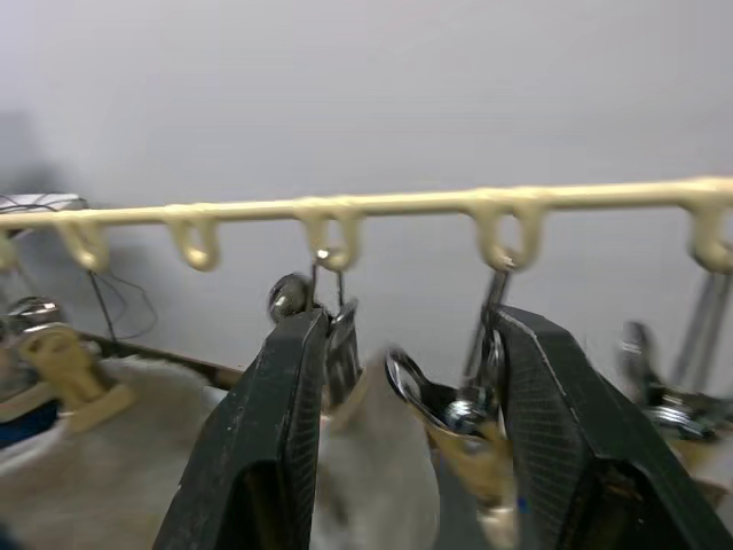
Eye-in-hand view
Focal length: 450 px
The spot at pixel <304, 371> has a depth from the camera of 75 mm.
Ranking the spot at pixel <113, 438> and the spot at pixel <306, 421> by depth, the farther comes out as the spot at pixel <113, 438>.
The segment joining the spot at pixel <56, 368> and the spot at pixel <113, 438> has a length of 32 mm.
The estimated distance from the spot at pixel <293, 206> to the spot at pixel <199, 460> is 94 mm.
The scene depth at the spot at pixel <69, 353> is 150 mm.
From the viewpoint of this photo, the spot at pixel <199, 460> is 62 mm away.
